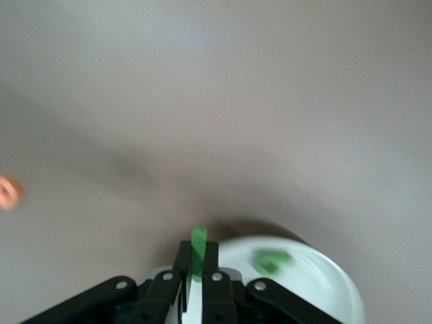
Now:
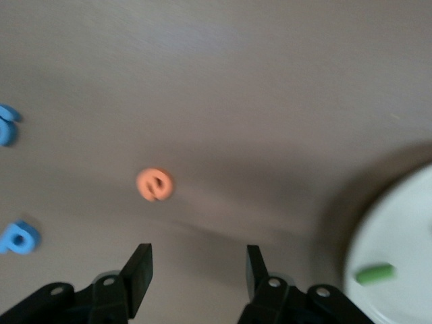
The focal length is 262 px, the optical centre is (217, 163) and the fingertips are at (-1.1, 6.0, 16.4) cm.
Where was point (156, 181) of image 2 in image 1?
[2, 189]
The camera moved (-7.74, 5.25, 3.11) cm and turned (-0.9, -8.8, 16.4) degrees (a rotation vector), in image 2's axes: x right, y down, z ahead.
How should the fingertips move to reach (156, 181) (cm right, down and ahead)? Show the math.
Same point in image 1: (2, 189)
Lens distortion: small
Corrected for the turn = (2, 189) rotated by (0.9, 8.8, -16.4) degrees = (76, 231)
Shift in x = 76 - 156 = -80 px
Pixels from centre = 76 - 217 = -141 px
Depth = (focal length * move right - pixels from centre * move ahead) / shift = (262 * (-7.74) - (-141) * 3.11) / (-80) = (-2027.88 - (-438.51)) / (-80) = -1589.37 / (-80) = 19.9 cm
Right of the camera = (x - centre x) * depth / focal length = (156 - 217) * 19.9 / 262 = -4.6 cm
Down from the camera = (y - centre y) * depth / focal length = (181 - 163) * 19.9 / 262 = 1.4 cm
From the fingertips = (right, down, depth) - fingertips = (-4.6, 1.4, 19.9) - (-1.1, 6.0, 16.4) = (-3.5, -4.6, 3.5) cm
Would closing now pinch that exact spot? no
